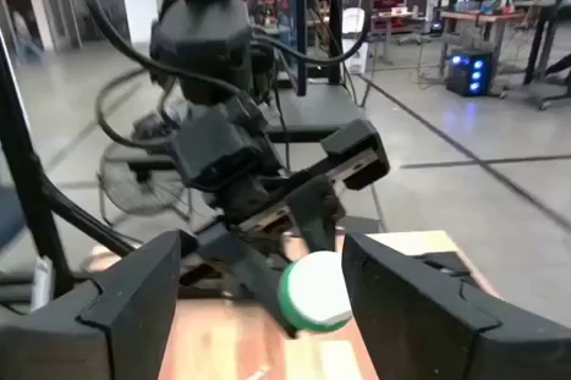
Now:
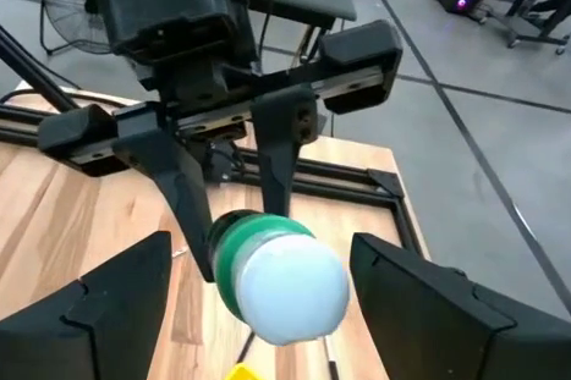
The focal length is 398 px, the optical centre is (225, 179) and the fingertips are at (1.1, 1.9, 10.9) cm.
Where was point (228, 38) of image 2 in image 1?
[257, 159]
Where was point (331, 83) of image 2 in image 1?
[341, 169]
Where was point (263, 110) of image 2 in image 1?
[295, 199]
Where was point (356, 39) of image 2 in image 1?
[344, 135]
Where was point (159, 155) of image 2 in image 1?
[231, 251]
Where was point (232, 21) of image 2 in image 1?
[257, 148]
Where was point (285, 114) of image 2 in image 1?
[312, 199]
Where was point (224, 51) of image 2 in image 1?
[257, 169]
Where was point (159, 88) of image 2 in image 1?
[222, 205]
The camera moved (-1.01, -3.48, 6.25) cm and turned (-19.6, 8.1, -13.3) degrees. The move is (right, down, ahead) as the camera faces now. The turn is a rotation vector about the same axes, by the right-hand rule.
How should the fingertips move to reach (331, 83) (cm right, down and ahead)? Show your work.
Same point in image 1: (341, 169)
Lens distortion: small
Without the rotation = (341, 169) rotated by (19.6, -8.1, 13.3) degrees = (302, 52)
Shift in y = 52 − 83 = -31 px
Pixels from centre = 52 − 179 = -127 px
Depth = (focal length × move down − pixels from centre × move ahead) / shift = (398 × (-3.48) − (-127) × 6.25) / (-31) = (-1385.04 − (-793.75)) / (-31) = -591.29 / (-31) = 19.1 cm
Right of the camera = (x − centre x) × depth / focal length = (331 − 225) × 19.1 / 398 = 5.1 cm
Down from the camera = (y − centre y) × depth / focal length = (83 − 179) × 19.1 / 398 = -4.6 cm
Offset = (right, down, depth) − fingertips = (5.1, -4.6, 19.1) − (1.1, 1.9, 10.9) = (4.0, -6.5, 8.2) cm
Between the fingers? no
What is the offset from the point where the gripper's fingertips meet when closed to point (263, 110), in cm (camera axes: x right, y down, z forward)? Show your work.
Same point in image 1: (295, 199)
Lens distortion: small
Without the rotation = (295, 199) rotated by (19.6, -8.1, 13.3) degrees = (249, 71)
Shift in y = 71 − 110 = -39 px
Pixels from centre = 71 − 179 = -108 px
Depth = (focal length × move down − pixels from centre × move ahead) / shift = (398 × (-3.48) − (-108) × 6.25) / (-39) = (-1385.04 − (-675)) / (-39) = -710.04 / (-39) = 18.2 cm
Right of the camera = (x − centre x) × depth / focal length = (263 − 225) × 18.2 / 398 = 1.7 cm
Down from the camera = (y − centre y) × depth / focal length = (110 − 179) × 18.2 / 398 = -3.2 cm
Offset = (right, down, depth) − fingertips = (1.7, -3.2, 18.2) − (1.1, 1.9, 10.9) = (0.6, -5.1, 7.3) cm
Between the fingers? no
